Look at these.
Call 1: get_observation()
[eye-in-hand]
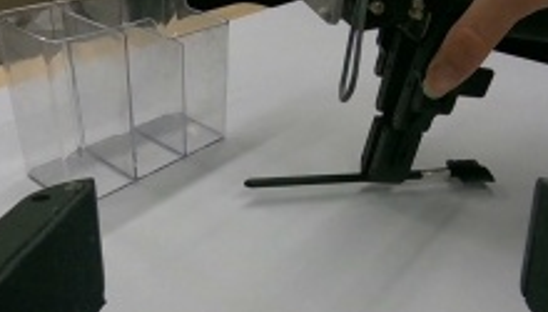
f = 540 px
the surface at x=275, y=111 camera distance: 0.441 m
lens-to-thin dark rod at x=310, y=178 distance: 0.338 m
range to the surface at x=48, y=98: 0.279 m
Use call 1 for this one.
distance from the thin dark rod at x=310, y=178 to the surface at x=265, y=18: 0.374 m
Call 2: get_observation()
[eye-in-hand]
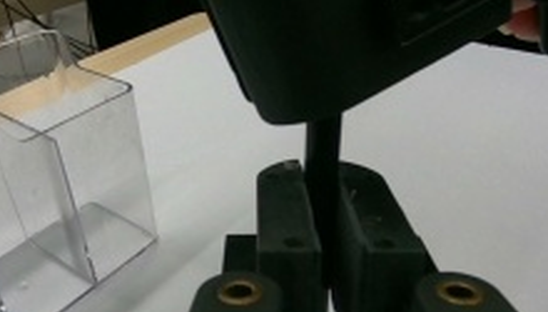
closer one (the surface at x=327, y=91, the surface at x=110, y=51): the surface at x=327, y=91
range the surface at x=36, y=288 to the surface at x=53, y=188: 0.045 m
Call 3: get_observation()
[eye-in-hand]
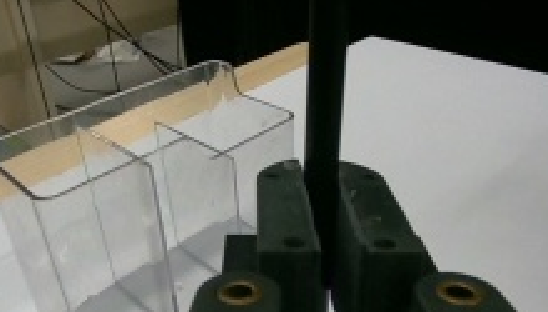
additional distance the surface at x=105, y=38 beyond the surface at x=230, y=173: 1.491 m
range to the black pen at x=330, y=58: 0.076 m
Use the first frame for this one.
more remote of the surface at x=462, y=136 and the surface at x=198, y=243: the surface at x=462, y=136
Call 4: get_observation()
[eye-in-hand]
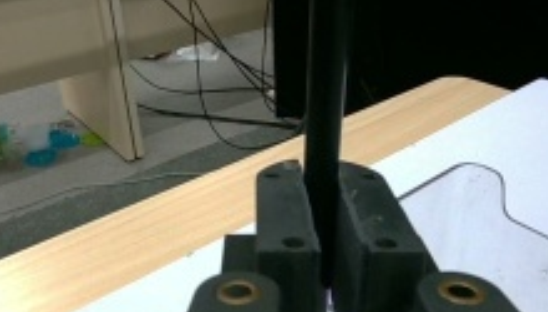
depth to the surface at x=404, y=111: 0.512 m
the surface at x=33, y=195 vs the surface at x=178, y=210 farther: the surface at x=33, y=195
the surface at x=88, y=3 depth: 1.442 m
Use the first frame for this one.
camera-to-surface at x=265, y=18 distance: 0.663 m
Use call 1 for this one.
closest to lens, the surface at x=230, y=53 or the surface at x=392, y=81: the surface at x=392, y=81
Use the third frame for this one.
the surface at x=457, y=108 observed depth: 0.460 m
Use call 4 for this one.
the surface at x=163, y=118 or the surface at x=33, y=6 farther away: the surface at x=163, y=118
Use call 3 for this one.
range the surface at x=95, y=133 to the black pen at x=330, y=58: 0.180 m
